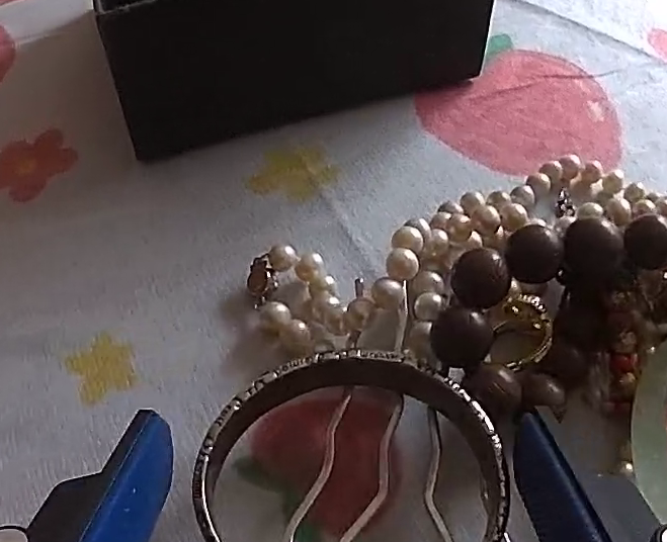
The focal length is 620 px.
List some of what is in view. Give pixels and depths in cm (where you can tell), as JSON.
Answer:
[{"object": "silver bangle", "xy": [352, 483]}, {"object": "open black box", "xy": [289, 18], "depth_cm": 16.9}]

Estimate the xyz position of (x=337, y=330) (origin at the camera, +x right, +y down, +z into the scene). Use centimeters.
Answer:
(0.1, 1.4, 15.0)

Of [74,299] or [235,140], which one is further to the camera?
[235,140]

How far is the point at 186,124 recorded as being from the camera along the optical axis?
183mm

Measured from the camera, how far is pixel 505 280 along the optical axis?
0.435 ft

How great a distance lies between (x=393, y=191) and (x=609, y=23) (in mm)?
157

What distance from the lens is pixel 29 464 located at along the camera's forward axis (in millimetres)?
134

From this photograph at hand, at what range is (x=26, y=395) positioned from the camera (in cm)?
14.5

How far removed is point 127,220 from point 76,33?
0.126 m

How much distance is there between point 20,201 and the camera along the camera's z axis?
186mm

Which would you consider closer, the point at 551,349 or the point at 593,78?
the point at 551,349

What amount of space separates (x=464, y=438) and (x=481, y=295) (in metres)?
0.034

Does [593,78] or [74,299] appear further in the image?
[593,78]

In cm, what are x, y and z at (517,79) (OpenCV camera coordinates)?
(7.0, -7.3, 22.3)

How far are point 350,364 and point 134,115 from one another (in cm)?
9.9

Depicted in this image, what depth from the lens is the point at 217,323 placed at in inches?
6.26

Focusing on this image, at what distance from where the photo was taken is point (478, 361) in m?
0.130

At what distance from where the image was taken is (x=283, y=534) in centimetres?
12.5
